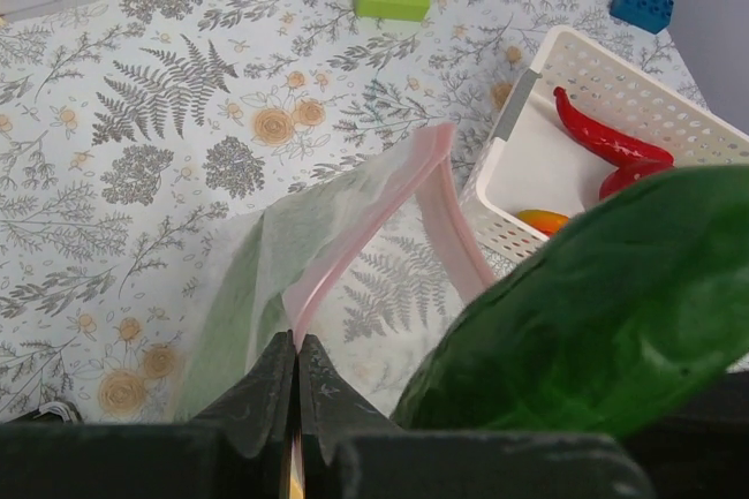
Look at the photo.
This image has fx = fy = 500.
I need to know whether the green fruit is less than 20cm from the hand's fingertips. Format: JSON
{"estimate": true}
